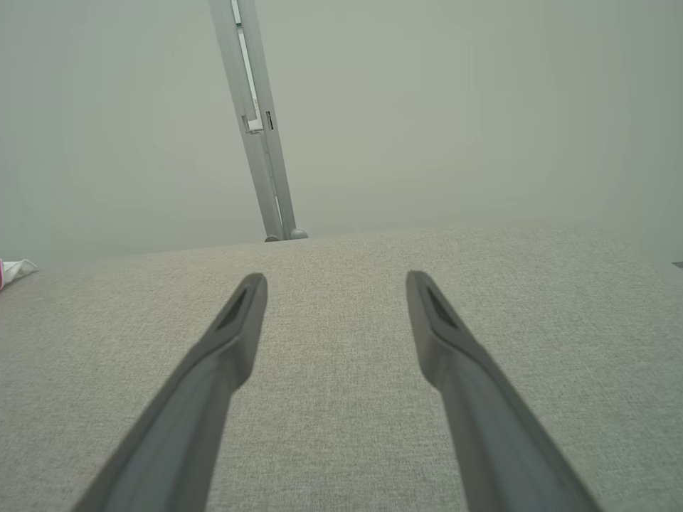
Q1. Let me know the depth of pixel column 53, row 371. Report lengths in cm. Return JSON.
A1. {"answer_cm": 28.5}

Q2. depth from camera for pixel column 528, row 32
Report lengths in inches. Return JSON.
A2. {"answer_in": 24.1}

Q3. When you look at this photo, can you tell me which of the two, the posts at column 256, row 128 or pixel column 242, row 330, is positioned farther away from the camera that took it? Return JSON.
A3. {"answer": "posts at column 256, row 128"}

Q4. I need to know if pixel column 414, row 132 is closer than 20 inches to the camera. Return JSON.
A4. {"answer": false}

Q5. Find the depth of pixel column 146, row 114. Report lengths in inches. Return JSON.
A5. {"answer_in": 26.5}

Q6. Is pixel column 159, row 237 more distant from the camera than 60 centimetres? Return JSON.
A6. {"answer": true}

